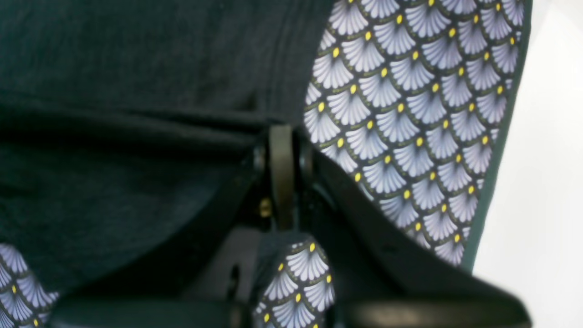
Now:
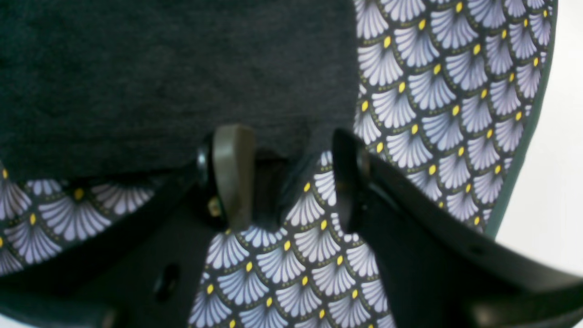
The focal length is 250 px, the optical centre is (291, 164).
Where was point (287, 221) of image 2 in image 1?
[265, 296]
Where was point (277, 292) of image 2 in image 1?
out of view
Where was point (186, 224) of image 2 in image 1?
on the gripper
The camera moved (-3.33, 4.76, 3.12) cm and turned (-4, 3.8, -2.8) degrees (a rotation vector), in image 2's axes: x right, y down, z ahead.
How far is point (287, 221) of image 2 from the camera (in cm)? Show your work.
Match in image 1: (265, 296)
Lens distortion: small
Without the rotation = (265, 296) rotated by (4, -3.8, 2.8) degrees = (243, 274)
Parallax in y = 274 - 221 = 53 px
Pixels from centre = 274 - 164 = 110 px
Depth = (focal length * move down - pixels from centre * move ahead) / parallax = (250 * 4.76 - 110 * 3.12) / 53 = (1190 - 343.2) / 53 = 846.8 / 53 = 16.0 cm
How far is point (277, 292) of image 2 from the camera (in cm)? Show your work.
Match in image 1: out of view, so can't triangulate
Depth by eye ~ 16.3 cm
